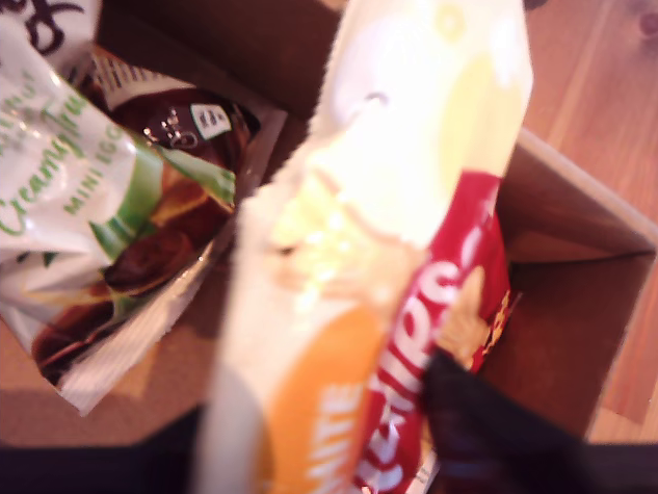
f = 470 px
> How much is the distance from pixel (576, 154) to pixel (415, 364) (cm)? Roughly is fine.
About 16cm
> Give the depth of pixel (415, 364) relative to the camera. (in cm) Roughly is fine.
About 10cm
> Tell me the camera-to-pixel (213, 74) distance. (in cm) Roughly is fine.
About 17cm
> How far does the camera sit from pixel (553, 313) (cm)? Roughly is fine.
About 16cm
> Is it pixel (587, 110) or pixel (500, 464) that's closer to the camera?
Pixel (500, 464)
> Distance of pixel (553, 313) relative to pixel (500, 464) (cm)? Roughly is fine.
About 9cm
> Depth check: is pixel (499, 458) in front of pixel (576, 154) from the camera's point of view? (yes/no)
Yes
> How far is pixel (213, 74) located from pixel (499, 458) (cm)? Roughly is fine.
About 15cm
